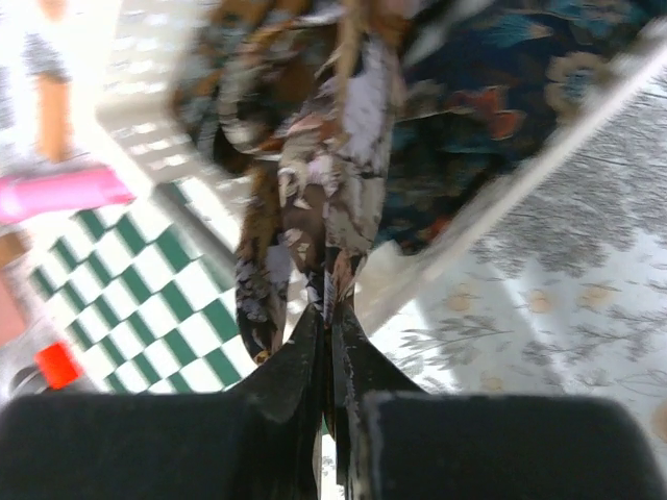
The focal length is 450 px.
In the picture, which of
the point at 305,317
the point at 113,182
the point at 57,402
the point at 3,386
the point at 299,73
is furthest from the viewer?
the point at 3,386

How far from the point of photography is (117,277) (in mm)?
444

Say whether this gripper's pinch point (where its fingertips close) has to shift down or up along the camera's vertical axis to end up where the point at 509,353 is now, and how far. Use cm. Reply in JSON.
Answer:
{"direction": "down", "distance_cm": 4.5}

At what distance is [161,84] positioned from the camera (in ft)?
0.93

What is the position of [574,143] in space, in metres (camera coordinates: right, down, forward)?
(0.079, -0.035, 0.148)

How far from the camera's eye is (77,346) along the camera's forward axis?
533mm

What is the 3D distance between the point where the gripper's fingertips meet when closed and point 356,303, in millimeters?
129

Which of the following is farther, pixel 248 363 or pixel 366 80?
pixel 248 363

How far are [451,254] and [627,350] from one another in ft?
0.47

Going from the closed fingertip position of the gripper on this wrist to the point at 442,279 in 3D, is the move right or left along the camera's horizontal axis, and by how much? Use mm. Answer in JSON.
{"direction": "right", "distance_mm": 69}

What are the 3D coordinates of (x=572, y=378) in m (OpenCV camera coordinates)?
(0.142, 0.077, 0.266)

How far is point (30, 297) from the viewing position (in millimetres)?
545

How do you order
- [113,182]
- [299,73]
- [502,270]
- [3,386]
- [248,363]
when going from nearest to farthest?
[299,73]
[502,270]
[113,182]
[248,363]
[3,386]

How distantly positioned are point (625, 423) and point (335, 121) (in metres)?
0.11

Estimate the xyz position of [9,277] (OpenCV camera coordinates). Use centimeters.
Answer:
(-40.2, 3.4, 55.4)

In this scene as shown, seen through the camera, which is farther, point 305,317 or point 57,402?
point 305,317

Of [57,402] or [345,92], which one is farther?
[345,92]

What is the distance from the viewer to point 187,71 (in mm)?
264

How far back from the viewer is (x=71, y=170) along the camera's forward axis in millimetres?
417

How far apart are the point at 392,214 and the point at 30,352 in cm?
59.2

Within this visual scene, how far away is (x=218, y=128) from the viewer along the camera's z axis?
0.26m

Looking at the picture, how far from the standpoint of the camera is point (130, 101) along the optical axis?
27.6 centimetres

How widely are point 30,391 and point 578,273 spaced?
611 mm

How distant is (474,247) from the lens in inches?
10.48

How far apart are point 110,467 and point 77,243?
19.37 inches

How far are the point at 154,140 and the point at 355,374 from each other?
9.53 inches

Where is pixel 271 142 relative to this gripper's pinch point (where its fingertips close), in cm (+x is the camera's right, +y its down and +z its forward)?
(-3.2, -7.7, 9.0)
